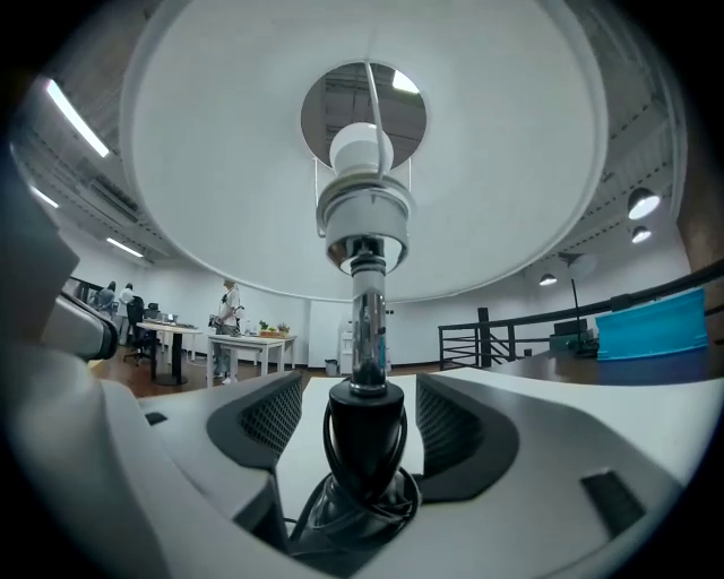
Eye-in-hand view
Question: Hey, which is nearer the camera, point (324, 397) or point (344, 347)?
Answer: Point (324, 397).

